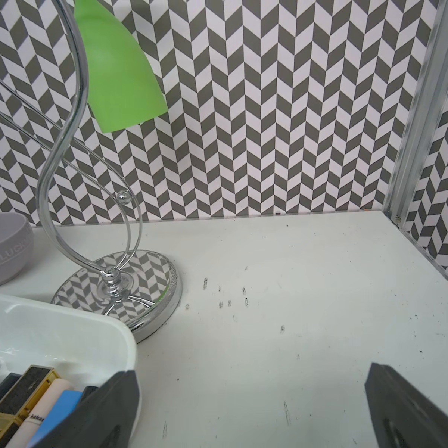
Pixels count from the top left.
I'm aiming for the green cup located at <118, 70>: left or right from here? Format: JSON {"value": "left"}
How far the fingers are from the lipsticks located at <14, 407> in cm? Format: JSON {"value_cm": 21.8}
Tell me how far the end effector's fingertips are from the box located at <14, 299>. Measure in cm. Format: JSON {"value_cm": 24.7}
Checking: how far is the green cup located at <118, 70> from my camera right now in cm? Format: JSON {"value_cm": 26.8}
